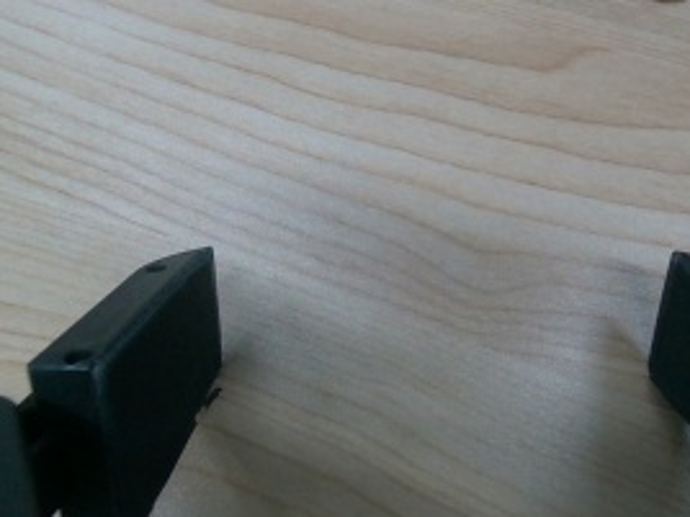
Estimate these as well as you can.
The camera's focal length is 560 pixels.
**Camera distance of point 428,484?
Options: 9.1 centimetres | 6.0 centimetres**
9.1 centimetres

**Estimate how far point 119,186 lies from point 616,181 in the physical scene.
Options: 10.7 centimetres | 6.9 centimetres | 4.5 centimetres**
10.7 centimetres

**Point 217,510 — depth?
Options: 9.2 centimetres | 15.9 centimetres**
9.2 centimetres

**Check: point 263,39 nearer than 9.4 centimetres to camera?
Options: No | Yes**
No

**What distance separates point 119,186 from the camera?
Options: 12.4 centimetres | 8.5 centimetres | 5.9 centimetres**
12.4 centimetres

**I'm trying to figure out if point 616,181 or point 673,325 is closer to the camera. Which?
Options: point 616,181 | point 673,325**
point 673,325

